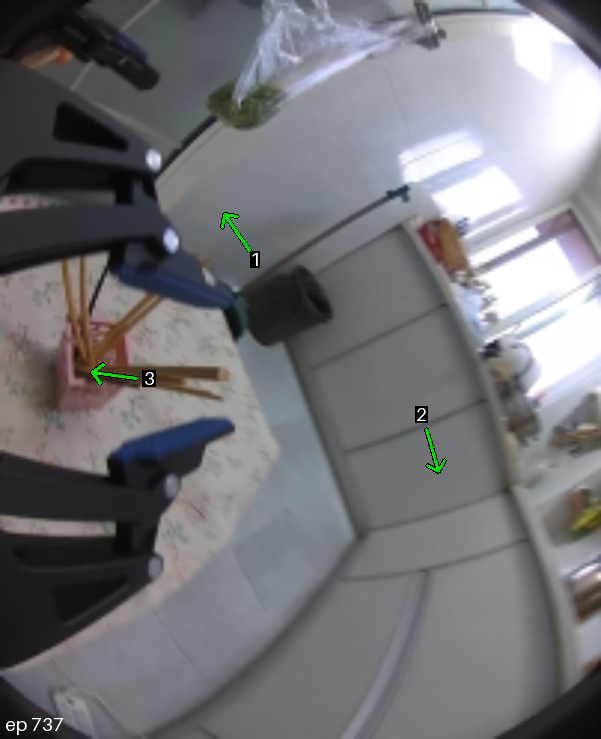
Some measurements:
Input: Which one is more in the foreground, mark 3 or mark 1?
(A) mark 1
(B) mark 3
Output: (B)
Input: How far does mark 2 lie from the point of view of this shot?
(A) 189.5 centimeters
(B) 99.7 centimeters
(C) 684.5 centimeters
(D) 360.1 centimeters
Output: (B)
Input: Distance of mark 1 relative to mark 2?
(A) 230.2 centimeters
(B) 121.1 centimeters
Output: (B)
